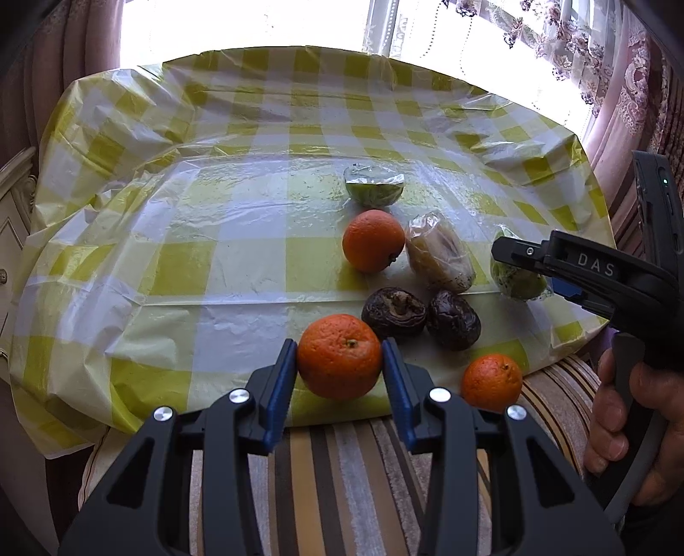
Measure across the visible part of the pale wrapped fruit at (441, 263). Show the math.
Actual size ≈ 5.9 cm
Edge pixels: (413, 218), (461, 293)
Size in the image = √((461 - 413)² + (293 - 218)²) = 89 px
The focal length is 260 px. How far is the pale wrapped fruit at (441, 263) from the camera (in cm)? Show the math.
Depth = focal length × actual size / size in the image = 260 × 5.9 / 89 = 17.2 cm
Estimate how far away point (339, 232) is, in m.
0.220
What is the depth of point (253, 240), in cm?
20.1
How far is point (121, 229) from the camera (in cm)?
18.0
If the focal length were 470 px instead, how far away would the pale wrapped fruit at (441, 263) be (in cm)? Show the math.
Depth = focal length × actual size / size in the image = 470 × 5.9 / 89 = 31.2 cm
